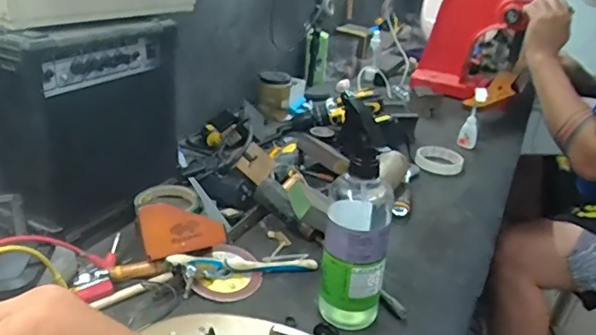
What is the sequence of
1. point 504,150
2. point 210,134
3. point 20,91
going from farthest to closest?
point 504,150 > point 210,134 > point 20,91

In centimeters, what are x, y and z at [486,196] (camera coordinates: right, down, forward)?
(31.9, 4.9, 86.6)

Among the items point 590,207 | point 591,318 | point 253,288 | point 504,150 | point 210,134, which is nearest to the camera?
point 253,288

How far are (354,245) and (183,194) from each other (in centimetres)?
32.2

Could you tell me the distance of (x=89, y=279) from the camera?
0.560 meters

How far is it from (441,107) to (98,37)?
0.870 m

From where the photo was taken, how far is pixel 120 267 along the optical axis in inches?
23.21

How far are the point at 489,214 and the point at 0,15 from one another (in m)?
0.717

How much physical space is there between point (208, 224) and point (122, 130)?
19.5cm

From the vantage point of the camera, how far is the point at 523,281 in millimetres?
1153

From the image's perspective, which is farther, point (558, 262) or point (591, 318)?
point (591, 318)

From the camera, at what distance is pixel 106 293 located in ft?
1.808

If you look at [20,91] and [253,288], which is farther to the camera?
[253,288]

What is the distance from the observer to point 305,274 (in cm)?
62.0

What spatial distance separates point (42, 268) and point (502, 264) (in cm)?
95.8

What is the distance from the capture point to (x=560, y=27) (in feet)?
3.830

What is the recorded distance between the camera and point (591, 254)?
1124 mm

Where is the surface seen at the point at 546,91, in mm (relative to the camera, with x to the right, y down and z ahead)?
(548, -167, 1128)

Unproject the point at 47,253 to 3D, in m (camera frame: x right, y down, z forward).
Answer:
(-0.270, 0.093, 0.539)

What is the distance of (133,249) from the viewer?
0.644 meters

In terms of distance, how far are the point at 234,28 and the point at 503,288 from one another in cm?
83.5

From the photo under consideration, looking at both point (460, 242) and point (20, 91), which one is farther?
point (460, 242)

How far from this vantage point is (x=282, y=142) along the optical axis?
3.306ft
